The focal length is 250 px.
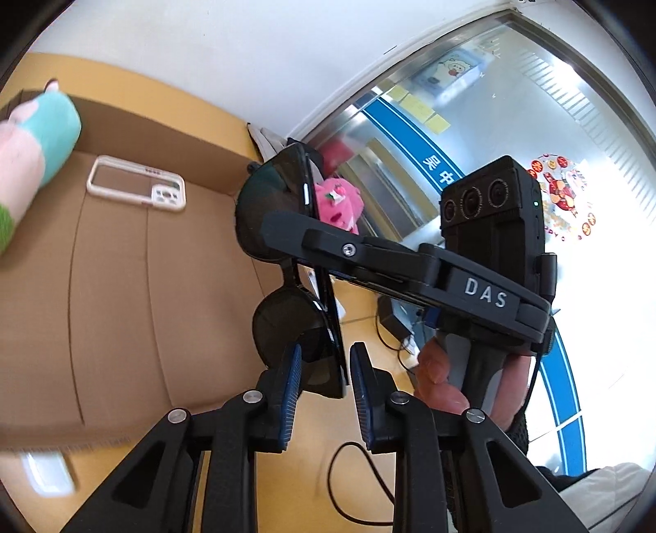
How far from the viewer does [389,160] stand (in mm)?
840

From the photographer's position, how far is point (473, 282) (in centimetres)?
8.0

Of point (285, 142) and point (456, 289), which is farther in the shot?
point (285, 142)

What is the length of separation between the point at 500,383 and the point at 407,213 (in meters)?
0.768

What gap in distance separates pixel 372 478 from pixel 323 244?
377 mm

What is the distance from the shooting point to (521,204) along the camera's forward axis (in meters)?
0.102

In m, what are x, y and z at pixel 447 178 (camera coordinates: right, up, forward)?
(0.407, 0.331, 0.719)

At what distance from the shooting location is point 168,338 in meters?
0.219

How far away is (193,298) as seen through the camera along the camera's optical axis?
0.897 feet

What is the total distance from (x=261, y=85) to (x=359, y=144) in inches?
18.03

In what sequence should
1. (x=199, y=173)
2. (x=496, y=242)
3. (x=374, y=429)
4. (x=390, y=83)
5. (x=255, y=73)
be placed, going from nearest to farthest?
1. (x=374, y=429)
2. (x=496, y=242)
3. (x=199, y=173)
4. (x=255, y=73)
5. (x=390, y=83)

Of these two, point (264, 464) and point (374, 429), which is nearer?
point (374, 429)

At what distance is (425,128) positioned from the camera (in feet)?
2.484

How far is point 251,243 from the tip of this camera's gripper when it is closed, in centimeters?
7.1

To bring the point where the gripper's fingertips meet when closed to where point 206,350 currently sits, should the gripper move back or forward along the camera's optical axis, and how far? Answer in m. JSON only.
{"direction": "forward", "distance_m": 0.116}

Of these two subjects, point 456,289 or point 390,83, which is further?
point 390,83

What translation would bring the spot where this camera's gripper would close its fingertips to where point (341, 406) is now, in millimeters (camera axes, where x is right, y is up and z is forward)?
(25, -160, 215)

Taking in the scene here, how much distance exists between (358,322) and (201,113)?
0.724 metres

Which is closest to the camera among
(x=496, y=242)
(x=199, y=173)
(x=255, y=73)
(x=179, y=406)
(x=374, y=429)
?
(x=374, y=429)

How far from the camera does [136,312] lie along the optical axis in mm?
204

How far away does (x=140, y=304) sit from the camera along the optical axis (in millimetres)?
213

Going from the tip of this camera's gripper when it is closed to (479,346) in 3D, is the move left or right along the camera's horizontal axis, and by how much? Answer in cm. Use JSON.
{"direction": "right", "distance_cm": 8.6}

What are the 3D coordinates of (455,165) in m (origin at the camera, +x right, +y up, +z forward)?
(0.439, 0.378, 0.702)

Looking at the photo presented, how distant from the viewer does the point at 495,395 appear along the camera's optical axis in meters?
0.109

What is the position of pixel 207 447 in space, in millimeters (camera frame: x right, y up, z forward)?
(-39, -57, 64)

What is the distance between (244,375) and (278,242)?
0.219 m

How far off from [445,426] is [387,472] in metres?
0.375
